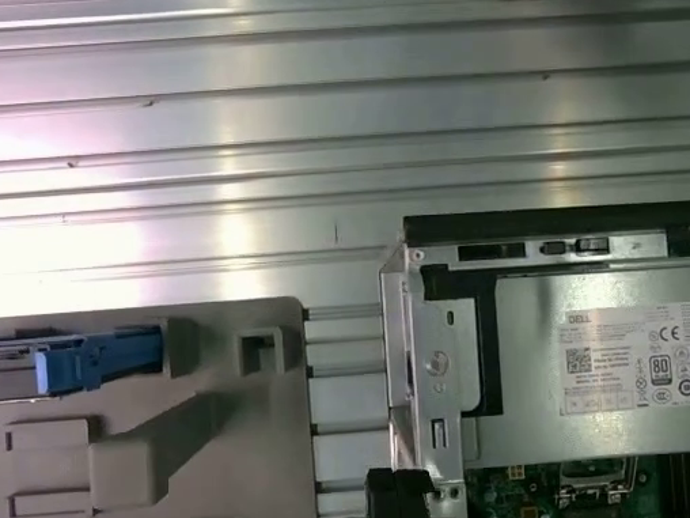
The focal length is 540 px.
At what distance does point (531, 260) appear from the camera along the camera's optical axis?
20.9 cm

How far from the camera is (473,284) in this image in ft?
0.681

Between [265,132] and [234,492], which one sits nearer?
[234,492]

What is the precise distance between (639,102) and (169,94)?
33.6 centimetres

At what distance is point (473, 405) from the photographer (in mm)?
202

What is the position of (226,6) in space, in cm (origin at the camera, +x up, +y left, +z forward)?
(18.0, 8.5, 39.5)

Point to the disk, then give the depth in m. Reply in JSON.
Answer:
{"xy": [65, 362], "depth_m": 0.216}

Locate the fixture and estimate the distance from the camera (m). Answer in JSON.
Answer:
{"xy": [160, 443], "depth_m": 0.237}

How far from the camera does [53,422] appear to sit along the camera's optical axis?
35.1cm

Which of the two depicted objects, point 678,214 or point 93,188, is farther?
point 93,188

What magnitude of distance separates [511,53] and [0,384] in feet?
1.206

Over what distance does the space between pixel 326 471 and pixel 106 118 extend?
11.42 inches

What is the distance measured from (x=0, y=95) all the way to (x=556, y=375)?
0.408 metres

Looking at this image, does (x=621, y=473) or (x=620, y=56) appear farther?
(x=620, y=56)

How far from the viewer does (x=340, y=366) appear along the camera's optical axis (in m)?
0.369

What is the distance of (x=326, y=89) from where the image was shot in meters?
0.388

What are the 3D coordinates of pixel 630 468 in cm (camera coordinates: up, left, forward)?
(-14.0, -19.1, 34.4)

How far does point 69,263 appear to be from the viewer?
379 millimetres

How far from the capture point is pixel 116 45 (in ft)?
1.290
